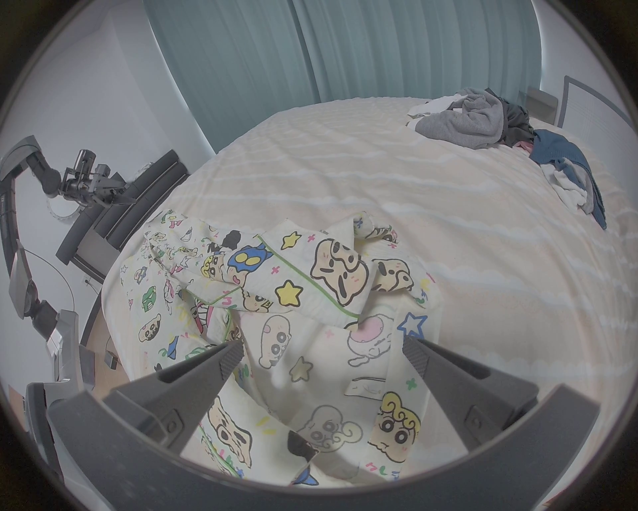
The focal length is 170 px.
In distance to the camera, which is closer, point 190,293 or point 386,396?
point 386,396

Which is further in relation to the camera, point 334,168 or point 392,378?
point 334,168

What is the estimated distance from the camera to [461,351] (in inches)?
3.93

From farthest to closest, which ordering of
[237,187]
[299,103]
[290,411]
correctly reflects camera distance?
[299,103] → [237,187] → [290,411]

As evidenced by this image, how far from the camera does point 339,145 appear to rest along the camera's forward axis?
0.355 metres

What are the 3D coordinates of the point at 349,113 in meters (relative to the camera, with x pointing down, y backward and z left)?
(-0.567, -0.559, -0.124)

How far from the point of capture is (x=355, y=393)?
106mm

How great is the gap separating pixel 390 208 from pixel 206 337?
0.254 meters

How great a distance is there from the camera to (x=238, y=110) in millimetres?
1342

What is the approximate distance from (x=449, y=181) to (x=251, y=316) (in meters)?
0.320

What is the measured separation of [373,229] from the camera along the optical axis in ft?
0.497

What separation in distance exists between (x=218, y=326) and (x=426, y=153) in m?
0.417

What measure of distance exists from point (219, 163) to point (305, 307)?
673mm

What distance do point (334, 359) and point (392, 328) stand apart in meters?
0.054

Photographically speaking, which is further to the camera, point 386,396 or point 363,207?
point 363,207

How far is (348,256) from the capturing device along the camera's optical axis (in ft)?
0.384

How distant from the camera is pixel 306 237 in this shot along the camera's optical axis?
0.493ft

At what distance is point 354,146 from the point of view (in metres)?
0.334

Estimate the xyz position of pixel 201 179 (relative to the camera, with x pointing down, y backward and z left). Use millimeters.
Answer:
(-264, -496, 408)

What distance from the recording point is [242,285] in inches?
6.00

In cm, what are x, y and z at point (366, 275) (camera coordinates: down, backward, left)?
(1.3, -10.9, -3.1)

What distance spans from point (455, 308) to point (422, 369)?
0.087m

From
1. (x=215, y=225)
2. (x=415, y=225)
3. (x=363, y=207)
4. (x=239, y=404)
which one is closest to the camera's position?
(x=239, y=404)
